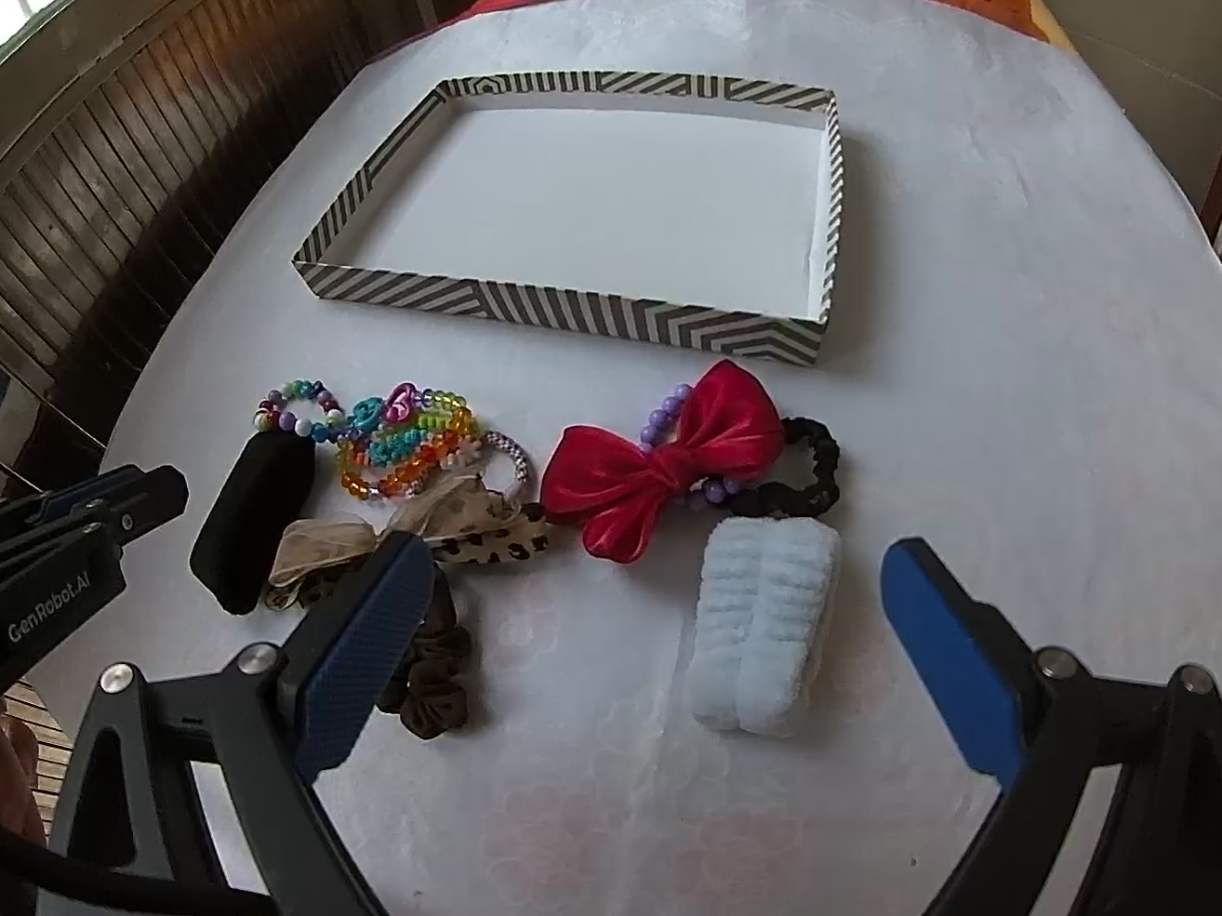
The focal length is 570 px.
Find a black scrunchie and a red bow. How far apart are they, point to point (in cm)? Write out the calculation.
Black scrunchie: at (771, 497), depth: about 21.8 cm
Red bow: at (601, 480), depth: about 23.8 cm
Gap in the image plane: about 6.8 cm
Depth gap = 23.8 - 21.8 = 2.0 cm
Total distance = sqrt(gap in the image plane^2 + depth gap^2) = sqrt(6.8^2 + 2.0^2) = 7.1 cm
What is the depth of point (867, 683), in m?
0.197
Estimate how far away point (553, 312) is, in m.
0.292
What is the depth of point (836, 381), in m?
0.275
